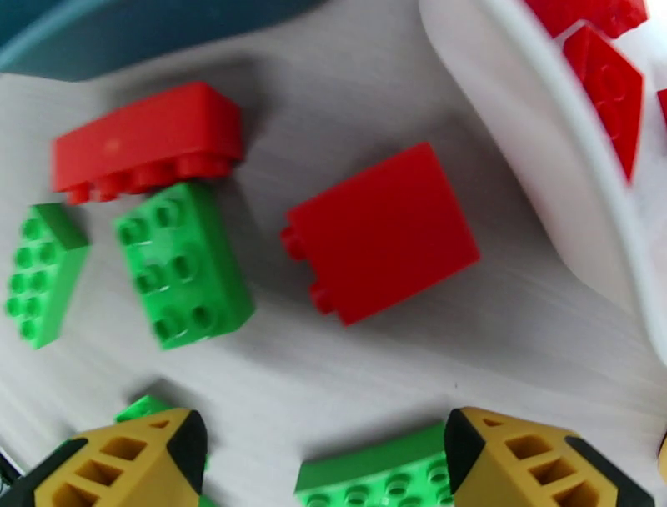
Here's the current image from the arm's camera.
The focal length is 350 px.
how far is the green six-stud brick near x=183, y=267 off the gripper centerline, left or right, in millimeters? From here, 47 millimeters left.
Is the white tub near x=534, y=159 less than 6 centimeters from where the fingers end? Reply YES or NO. NO.
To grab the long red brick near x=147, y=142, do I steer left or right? Left!
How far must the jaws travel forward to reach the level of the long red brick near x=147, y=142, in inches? Approximately 1.2 inches.
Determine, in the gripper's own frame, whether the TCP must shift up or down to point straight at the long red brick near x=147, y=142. The gripper should go up.
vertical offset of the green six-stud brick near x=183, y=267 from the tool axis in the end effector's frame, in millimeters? Move 37 millimeters up.
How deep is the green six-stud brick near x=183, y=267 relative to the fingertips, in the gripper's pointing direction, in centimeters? About 2.9 centimeters, forward only.
